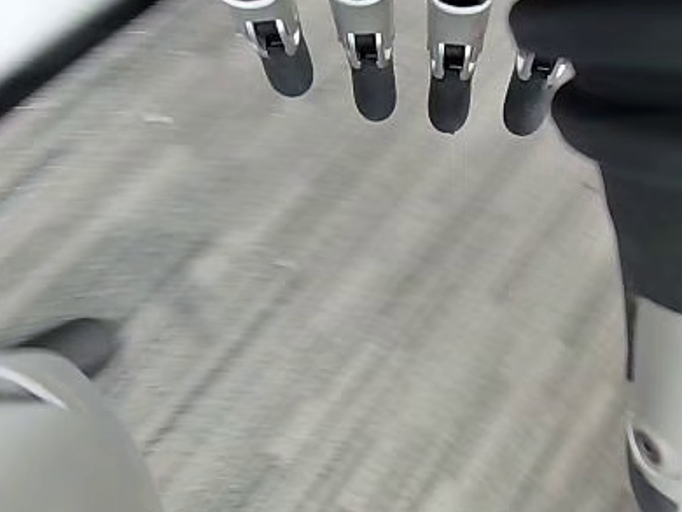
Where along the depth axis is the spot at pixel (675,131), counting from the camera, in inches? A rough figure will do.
~2 in
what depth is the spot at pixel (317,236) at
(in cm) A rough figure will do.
~65 cm
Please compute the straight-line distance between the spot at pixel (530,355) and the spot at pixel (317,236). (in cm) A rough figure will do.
~32 cm
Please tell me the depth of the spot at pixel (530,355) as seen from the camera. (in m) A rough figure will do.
~0.70 m
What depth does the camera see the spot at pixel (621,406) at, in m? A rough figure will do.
~0.73 m
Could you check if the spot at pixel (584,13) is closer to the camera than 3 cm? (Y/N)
N
